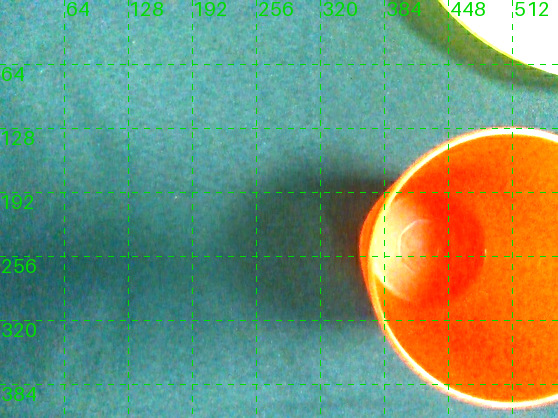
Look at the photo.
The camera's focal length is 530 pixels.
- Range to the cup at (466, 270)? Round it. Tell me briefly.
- 23 centimeters, roughly.
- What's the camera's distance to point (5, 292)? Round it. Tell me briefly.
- Close to 23 centimeters.
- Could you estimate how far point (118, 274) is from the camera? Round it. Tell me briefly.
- 23 centimeters or so.
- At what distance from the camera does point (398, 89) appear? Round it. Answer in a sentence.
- It's 23 centimeters away.
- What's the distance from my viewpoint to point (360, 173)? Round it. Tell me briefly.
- Close to 23 centimeters.
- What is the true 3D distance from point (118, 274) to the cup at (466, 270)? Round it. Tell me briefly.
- Straight line: 15 centimeters.
